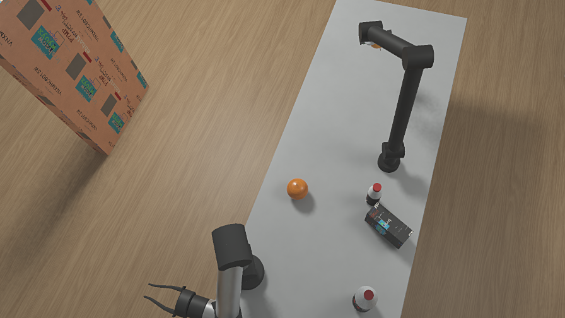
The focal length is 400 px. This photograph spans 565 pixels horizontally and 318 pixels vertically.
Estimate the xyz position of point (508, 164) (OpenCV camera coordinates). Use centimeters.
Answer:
(126.1, 3.0, 223.6)

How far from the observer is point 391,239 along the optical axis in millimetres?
1449

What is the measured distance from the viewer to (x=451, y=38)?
1.86 metres

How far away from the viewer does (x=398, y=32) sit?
1.90 metres

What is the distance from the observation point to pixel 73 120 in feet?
6.87

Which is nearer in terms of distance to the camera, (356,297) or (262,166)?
(356,297)

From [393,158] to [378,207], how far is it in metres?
0.20

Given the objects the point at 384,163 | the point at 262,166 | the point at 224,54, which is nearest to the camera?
the point at 384,163

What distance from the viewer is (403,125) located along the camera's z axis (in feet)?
4.40

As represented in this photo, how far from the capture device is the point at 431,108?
171.2 cm

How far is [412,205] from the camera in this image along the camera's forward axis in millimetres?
1536

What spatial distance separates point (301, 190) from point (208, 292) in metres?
0.90

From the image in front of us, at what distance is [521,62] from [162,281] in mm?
2508

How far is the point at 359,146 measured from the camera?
5.446 ft

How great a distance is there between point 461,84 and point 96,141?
2.21 meters

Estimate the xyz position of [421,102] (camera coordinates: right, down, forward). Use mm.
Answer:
(599, -243, 1728)

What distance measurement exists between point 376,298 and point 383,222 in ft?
0.91

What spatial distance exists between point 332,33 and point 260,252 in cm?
109.5

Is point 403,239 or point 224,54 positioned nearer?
point 403,239

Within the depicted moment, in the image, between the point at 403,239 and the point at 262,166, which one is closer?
the point at 403,239

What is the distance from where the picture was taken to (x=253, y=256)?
146.3cm

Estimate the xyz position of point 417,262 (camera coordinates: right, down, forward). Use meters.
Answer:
(0.690, 0.529, 2.046)

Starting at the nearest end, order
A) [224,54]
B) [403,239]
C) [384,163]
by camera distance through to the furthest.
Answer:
[403,239], [384,163], [224,54]
